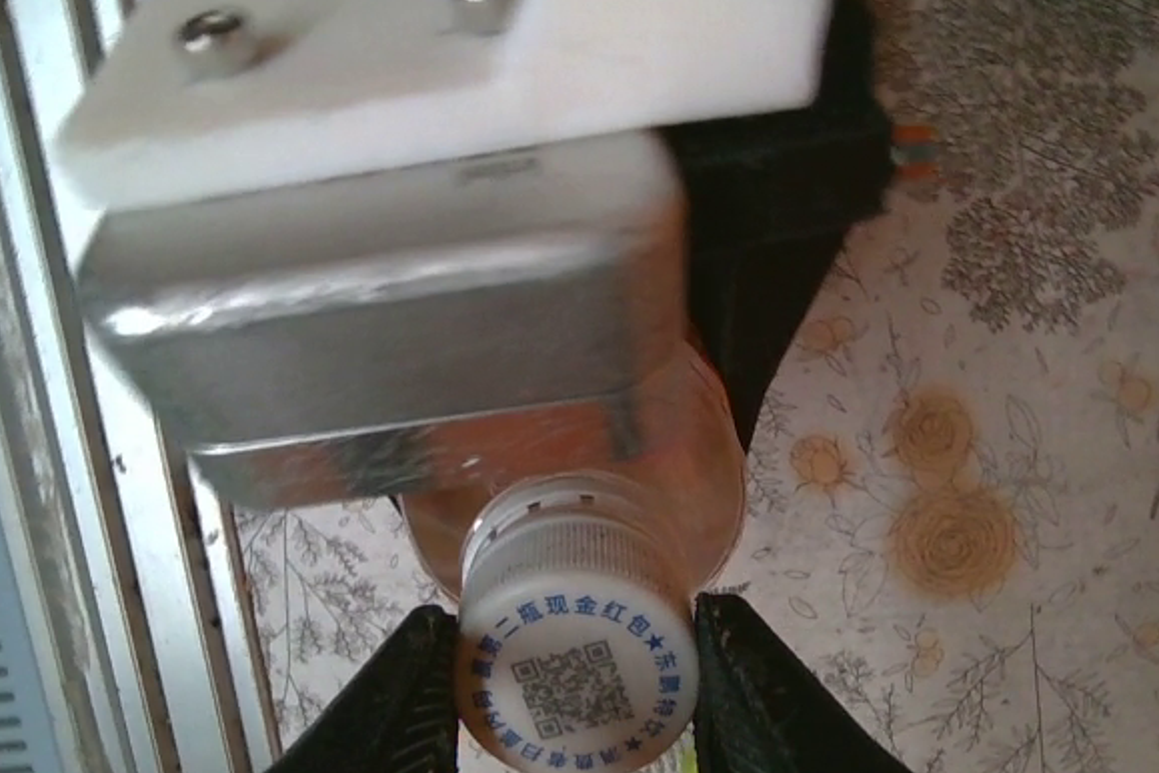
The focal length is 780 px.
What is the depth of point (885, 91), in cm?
25.1
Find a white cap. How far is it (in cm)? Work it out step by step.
Location: (579, 649)
Endpoints: (461, 637), (693, 637)
Apparent size = 693 - 461 = 232 px
Actual size ≈ 2.7 cm
Distance from the camera = focal length · actual size / apparent size = 780 · 2.7 / 232 = 9.1 cm
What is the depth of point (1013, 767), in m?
0.288
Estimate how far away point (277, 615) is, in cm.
30.0
